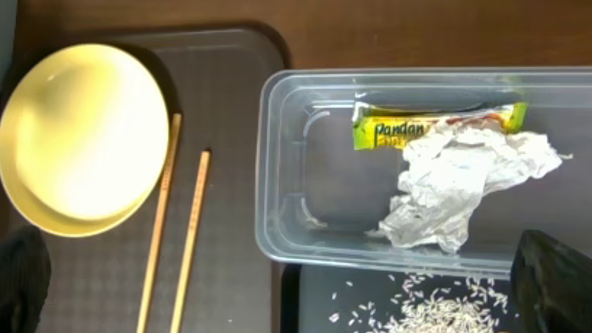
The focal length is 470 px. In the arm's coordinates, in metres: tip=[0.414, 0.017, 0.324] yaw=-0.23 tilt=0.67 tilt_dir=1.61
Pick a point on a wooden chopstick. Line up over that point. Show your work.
Wooden chopstick: pixel (206, 154)
Going straight down, the gripper lands at: (355, 216)
Gap right in the picture ≈ -0.136 m
Gap up in the picture ≈ 0.054 m
Picture right, in the arm's axes = (cos(yaw), sin(yaw)) = (cos(-0.23), sin(-0.23)) = (0.974, -0.228)
Picture up, in the arm's axes = (-sin(yaw), cos(yaw)) = (0.228, 0.974)
Move = gap right · picture right + gap up · picture up = -0.136 · (0.974, -0.228) + 0.054 · (0.228, 0.974) = (-0.120, 0.084) m
Goal = tip + move = (0.414, 0.017) + (-0.120, 0.084) = (0.294, 0.101) m
Distance to move = √((-0.120)² + 0.084²) = 0.146 m
Already lined up (within 0.02 m)? 0.146 ≥ 0.02, so no
